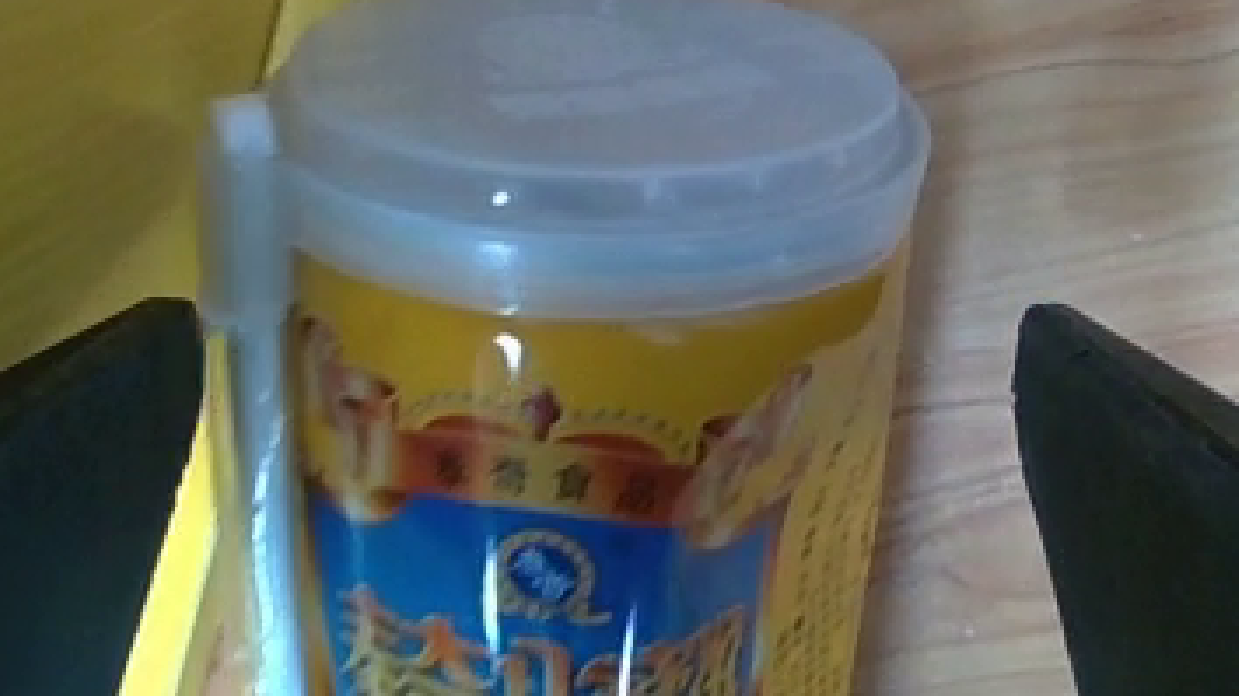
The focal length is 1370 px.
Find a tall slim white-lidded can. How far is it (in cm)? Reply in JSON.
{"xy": [568, 522], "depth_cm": 11.9}
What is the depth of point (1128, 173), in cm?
16.0
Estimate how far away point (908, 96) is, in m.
0.164
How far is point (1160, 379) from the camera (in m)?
0.118
